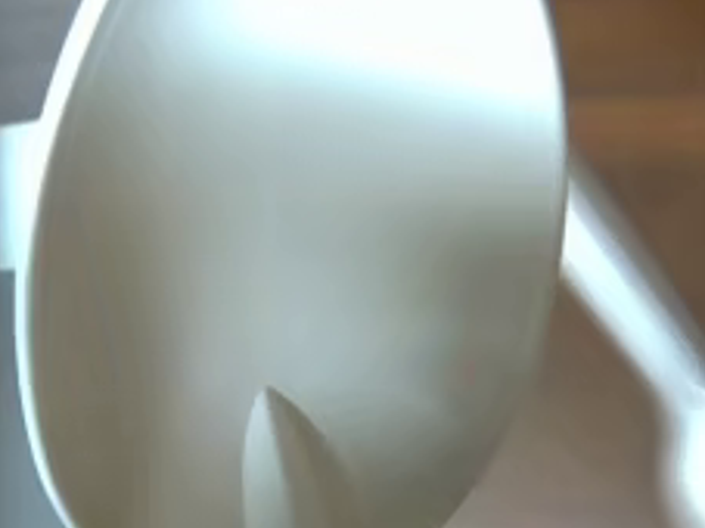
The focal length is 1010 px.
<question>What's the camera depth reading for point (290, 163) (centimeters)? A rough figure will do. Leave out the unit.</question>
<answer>10</answer>
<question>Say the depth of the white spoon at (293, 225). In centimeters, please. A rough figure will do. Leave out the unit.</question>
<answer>10</answer>
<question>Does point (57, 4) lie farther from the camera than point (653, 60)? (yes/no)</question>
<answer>Yes</answer>
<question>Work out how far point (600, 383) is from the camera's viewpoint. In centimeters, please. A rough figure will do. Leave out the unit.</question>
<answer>26</answer>
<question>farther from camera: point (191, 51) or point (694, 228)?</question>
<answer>point (694, 228)</answer>
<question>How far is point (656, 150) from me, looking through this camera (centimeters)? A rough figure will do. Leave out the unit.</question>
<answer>26</answer>
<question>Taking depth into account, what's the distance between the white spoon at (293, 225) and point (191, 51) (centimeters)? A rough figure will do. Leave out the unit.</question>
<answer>2</answer>
